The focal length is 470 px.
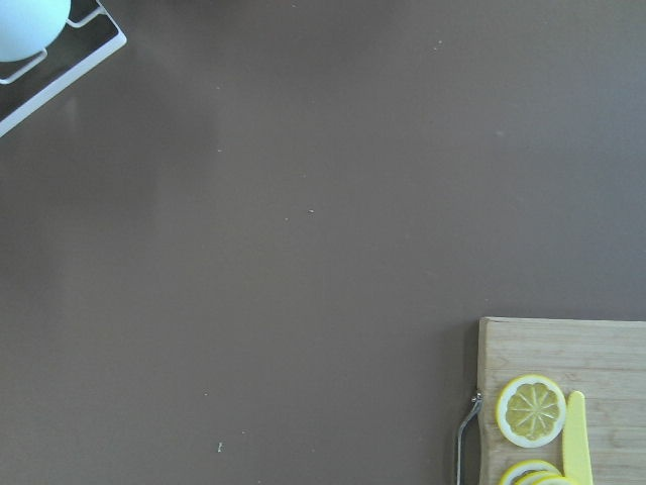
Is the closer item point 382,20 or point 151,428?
point 151,428

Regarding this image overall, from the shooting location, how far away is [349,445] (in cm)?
37.9

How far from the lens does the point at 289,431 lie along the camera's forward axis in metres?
0.376

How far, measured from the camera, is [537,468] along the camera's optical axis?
368mm

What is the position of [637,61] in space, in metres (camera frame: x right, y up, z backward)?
(0.274, 0.161, -0.407)

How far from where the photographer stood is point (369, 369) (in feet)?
1.255

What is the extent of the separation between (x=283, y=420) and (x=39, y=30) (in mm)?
319

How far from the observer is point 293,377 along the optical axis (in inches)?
14.87

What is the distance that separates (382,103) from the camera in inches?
15.39

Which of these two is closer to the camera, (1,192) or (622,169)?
(1,192)

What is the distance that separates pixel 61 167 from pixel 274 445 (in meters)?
0.278

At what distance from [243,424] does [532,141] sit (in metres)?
0.334

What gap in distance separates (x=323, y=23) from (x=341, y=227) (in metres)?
0.170

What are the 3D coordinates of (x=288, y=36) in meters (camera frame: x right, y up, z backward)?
(-0.029, 0.172, -0.387)

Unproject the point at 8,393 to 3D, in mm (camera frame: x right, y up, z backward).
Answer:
(-244, -115, -362)

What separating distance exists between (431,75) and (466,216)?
0.122 meters

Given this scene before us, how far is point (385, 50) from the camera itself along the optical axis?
15.45 inches

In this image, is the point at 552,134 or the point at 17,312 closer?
the point at 17,312

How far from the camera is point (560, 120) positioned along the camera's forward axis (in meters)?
0.401

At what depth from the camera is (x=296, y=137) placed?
0.385 m

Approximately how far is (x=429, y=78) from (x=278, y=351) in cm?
25.8
